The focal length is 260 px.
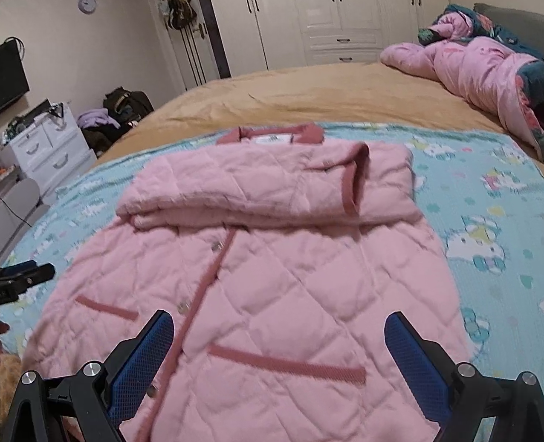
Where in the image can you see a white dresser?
(47, 148)

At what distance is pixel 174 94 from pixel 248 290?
143.78 inches

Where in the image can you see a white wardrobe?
(324, 4)

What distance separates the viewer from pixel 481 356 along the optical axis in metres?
0.165

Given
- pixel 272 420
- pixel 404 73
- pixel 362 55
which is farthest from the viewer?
pixel 362 55

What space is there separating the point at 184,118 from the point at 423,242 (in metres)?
0.998

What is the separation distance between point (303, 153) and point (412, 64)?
1.223 metres

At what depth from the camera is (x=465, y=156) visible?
1.433 ft

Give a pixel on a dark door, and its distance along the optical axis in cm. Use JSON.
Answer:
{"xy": [213, 38], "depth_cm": 227.7}

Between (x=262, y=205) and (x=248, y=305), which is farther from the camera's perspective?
(x=262, y=205)

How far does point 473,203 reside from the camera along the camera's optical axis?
1.093 ft

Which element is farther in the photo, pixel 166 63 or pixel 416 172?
pixel 166 63

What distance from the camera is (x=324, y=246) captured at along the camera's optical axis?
0.294m

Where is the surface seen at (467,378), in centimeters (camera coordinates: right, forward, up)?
(5.9, 5.1, -4.6)

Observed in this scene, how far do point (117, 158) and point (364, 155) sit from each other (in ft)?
2.721

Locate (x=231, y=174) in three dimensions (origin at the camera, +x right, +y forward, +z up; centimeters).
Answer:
(-5.9, 37.8, 6.9)

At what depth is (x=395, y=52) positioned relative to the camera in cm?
117.3

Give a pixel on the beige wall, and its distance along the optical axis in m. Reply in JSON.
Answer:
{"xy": [119, 59], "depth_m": 2.029}

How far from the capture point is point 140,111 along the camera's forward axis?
2.003 meters

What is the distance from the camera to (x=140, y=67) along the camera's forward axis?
93.71 inches

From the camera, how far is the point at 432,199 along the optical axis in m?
0.359

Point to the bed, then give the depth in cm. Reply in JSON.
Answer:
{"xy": [324, 89], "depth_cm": 96.2}
